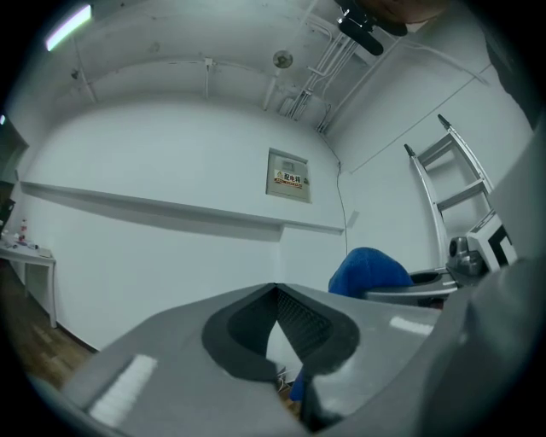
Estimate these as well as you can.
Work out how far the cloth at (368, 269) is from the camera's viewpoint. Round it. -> Approx. 12 cm
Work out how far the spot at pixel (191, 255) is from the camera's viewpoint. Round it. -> Approx. 87 cm
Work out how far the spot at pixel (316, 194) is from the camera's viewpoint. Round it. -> Approx. 128 cm
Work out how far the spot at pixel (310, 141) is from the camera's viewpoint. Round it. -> Approx. 161 cm
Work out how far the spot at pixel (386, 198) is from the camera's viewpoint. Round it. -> Approx. 99 cm
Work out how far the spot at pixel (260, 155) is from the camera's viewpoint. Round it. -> Approx. 120 cm
